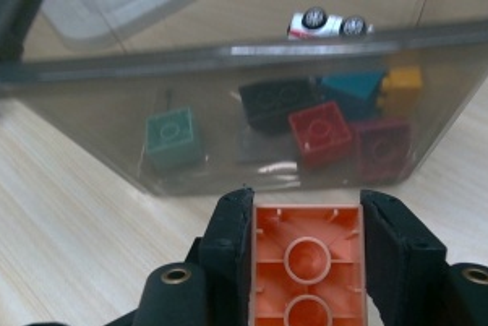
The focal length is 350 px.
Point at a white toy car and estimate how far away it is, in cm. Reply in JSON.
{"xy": [313, 25], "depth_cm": 23.7}
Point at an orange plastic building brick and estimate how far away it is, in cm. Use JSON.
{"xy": [308, 318], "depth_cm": 8.9}
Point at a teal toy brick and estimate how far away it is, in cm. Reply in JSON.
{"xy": [172, 150], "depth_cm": 18.3}
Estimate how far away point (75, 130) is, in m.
0.17
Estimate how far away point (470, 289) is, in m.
0.06
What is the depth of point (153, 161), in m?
0.19
